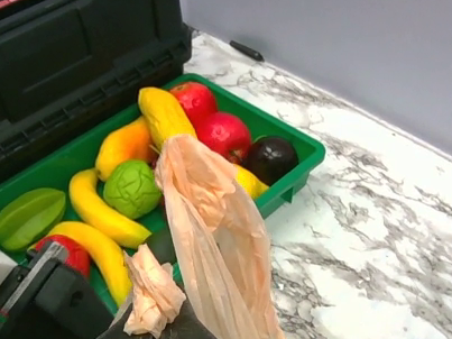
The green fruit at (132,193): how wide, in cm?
Roughly 6.3 centimeters
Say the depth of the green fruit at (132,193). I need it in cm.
Roughly 50.9 centimeters
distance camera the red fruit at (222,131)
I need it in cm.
Roughly 53.8 centimeters
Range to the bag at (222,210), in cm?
Roughly 14.6 centimeters
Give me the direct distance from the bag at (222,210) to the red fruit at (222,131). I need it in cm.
Roughly 41.1 centimeters
